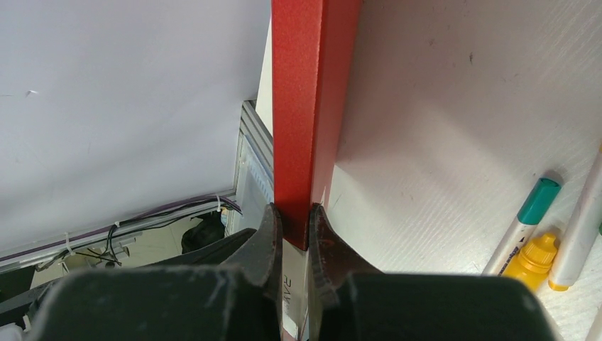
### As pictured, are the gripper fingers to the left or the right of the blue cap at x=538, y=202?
left

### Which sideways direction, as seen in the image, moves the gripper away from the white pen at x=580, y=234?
left

